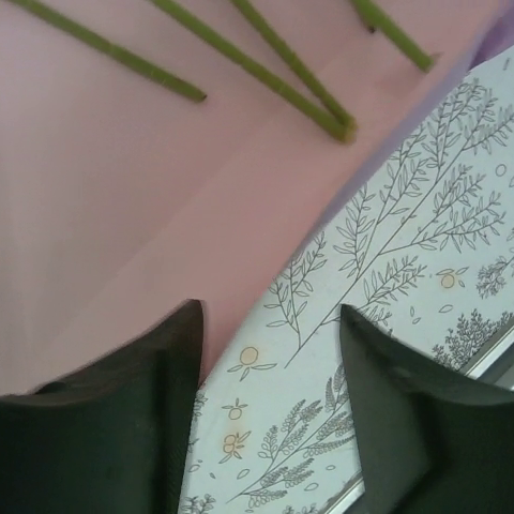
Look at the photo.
Where along the depth axis is the stalks located at [110, 48], counting from the camera, in centimetres? Round it. 16
Could you tell me how far to the left or right the stalks located at [110, 48] is from the fingers, in centimetres? Round it. left: 6
